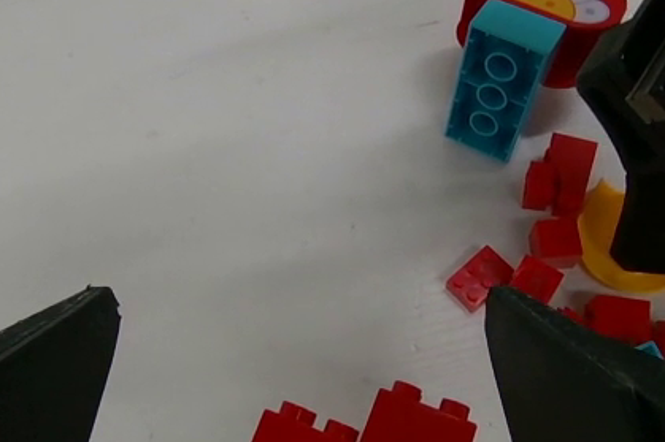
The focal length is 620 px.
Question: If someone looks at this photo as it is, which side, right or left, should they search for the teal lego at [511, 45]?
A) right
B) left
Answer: A

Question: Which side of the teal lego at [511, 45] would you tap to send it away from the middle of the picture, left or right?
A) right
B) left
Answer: B

